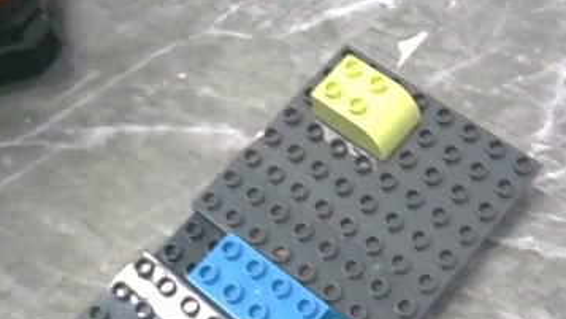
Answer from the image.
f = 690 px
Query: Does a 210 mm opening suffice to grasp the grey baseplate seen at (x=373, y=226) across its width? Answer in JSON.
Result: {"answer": true}
